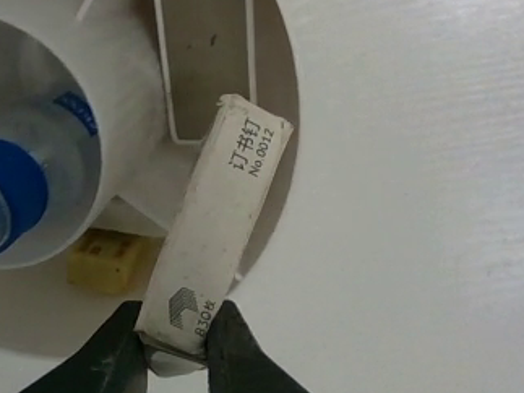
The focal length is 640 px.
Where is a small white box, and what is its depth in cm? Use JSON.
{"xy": [221, 208], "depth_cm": 12.7}
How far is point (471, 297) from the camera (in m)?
0.262
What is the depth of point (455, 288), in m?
0.262
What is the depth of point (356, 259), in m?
0.263
